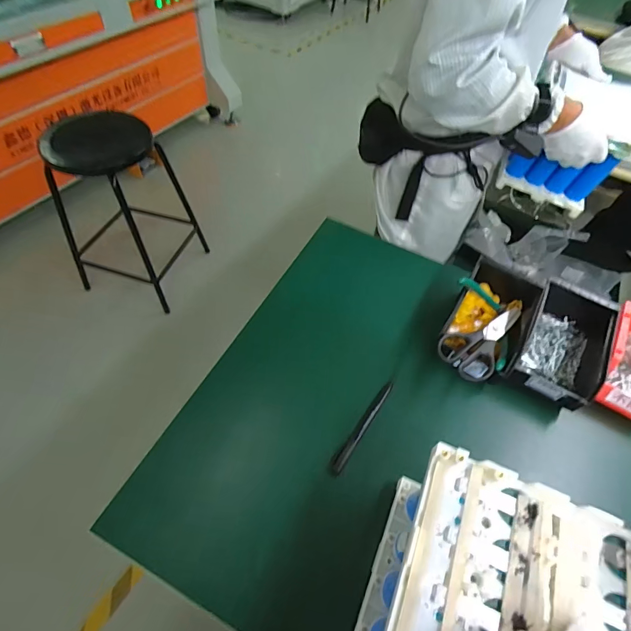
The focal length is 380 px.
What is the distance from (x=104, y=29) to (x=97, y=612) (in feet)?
6.45

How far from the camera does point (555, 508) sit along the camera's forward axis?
0.32m

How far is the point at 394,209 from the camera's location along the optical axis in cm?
88.7

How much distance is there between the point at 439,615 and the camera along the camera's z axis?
0.911ft

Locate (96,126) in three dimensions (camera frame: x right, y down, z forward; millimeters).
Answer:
(-646, -558, 1124)

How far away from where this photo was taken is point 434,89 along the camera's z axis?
59.2 centimetres

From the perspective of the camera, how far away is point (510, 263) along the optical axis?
1579mm

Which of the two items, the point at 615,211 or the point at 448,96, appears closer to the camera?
the point at 448,96

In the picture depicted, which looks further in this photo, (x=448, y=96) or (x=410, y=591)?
(x=448, y=96)

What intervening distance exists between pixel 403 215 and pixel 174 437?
667 millimetres

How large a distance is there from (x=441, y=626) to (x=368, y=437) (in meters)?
0.23

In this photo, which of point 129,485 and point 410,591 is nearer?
point 410,591

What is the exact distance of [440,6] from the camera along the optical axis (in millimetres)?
560

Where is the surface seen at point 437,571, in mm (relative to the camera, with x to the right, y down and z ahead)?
(93, 197, 293)

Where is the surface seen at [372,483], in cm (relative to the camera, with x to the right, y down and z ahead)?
(7.0, 20.5, 46.4)

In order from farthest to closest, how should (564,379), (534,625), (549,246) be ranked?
1. (549,246)
2. (564,379)
3. (534,625)

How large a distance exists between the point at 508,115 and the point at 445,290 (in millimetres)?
294

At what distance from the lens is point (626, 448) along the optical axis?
1.728 feet

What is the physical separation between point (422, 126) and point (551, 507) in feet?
2.29

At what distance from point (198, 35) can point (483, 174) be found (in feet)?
6.70

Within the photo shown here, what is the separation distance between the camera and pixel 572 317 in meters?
0.63

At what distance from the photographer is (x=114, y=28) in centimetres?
153.0

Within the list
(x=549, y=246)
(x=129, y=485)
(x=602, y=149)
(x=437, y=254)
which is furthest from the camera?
(x=549, y=246)
